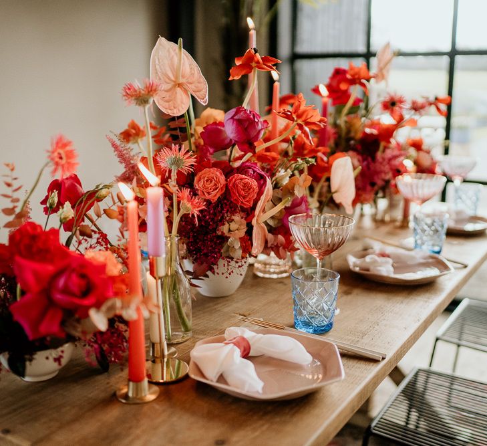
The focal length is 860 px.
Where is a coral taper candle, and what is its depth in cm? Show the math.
Position in the image: (134, 291)
Edge pixels: (126, 185), (138, 382)
Size in the image = √((138 − 126)² + (382 − 185)²) = 197 px
Actual size ≈ 25.3 cm
Distance from the camera = focal length × actual size / size in the image = 860 × 25.3 / 197 = 110.4 cm
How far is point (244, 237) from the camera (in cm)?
141.7
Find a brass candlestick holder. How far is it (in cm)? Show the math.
Position in the image: (160, 350)
Edge pixels: (155, 257), (167, 382)
Size in the image = √((167 − 155)² + (382 − 257)²) = 126 px
Actual size ≈ 17.6 cm
Distance from the camera = focal length × actual size / size in the image = 860 × 17.6 / 126 = 120.1 cm
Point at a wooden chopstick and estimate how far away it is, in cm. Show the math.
Position in the image: (335, 342)
Edge pixels: (235, 314), (385, 357)
Size in the image = √((385 − 235)² + (357 − 314)²) = 156 px
Actual size ≈ 22.9 cm
Distance from the camera = focal length × actual size / size in the image = 860 × 22.9 / 156 = 126.2 cm
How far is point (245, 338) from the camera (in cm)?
122.2
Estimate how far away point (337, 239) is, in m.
1.38
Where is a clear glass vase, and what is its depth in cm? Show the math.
Position in the image: (176, 295)
Edge pixels: (172, 236), (180, 342)
Size in the image = √((180 − 172)² + (342 − 236)²) = 106 px
Actual size ≈ 16.1 cm
Distance from the camera = focal length × actual size / size in the image = 860 × 16.1 / 106 = 130.6 cm
